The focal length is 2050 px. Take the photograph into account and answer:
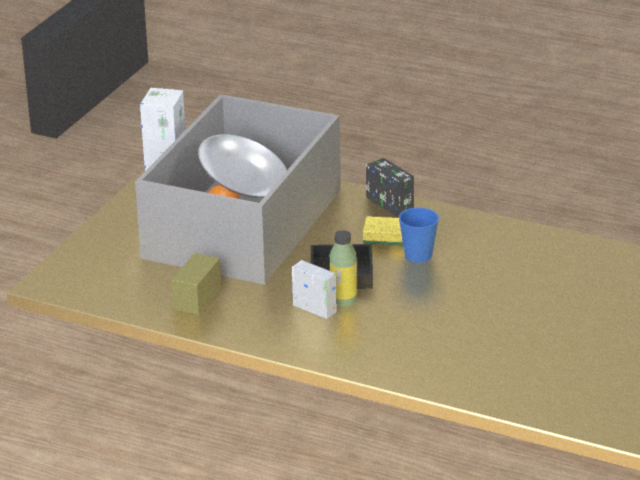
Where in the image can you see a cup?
[418, 233]

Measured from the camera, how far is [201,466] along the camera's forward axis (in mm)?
4514

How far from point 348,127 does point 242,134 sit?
5.602 ft

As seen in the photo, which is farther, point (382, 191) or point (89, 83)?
point (89, 83)

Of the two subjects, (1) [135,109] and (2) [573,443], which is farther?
(1) [135,109]

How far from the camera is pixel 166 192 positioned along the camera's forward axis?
3.829 metres

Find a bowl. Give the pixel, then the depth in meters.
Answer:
(241, 165), 4.025 meters

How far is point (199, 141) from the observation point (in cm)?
406.7

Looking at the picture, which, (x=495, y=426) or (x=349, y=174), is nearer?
(x=495, y=426)

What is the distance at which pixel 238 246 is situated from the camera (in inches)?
150.61

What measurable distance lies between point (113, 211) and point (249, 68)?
2151 millimetres

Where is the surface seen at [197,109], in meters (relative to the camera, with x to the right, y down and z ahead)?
(-0.356, -0.379, 5.959)

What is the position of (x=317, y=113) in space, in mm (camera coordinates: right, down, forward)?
(-5, -251, 4065)

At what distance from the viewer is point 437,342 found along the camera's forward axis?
3.671 metres

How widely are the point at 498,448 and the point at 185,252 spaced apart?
103.0 centimetres

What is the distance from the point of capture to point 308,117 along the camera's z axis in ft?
13.373

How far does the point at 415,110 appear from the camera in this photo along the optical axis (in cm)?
592.8

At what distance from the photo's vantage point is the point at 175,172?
3.986 m

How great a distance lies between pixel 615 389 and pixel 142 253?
962 mm
